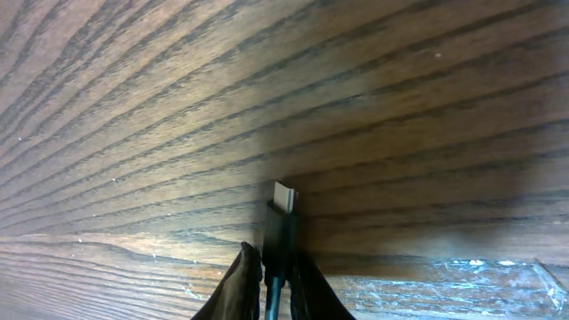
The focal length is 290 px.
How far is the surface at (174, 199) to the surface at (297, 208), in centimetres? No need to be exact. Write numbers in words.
Five centimetres.
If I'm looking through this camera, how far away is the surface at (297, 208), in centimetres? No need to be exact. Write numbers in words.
Nine centimetres.
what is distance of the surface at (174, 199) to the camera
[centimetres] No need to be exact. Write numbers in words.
Eleven centimetres.
